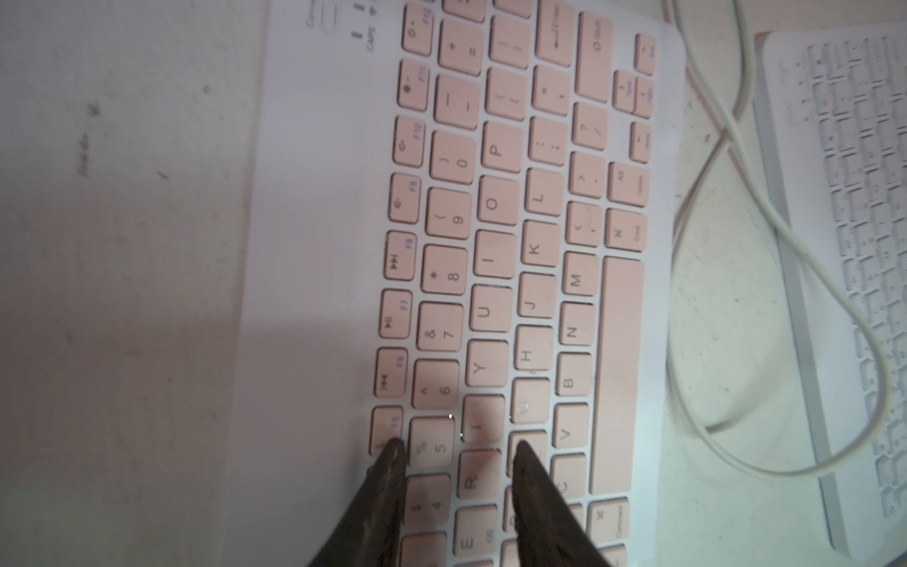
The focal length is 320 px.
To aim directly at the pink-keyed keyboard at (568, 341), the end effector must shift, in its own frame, up.
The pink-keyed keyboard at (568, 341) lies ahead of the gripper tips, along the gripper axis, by 24 mm.
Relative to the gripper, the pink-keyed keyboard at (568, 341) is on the right.
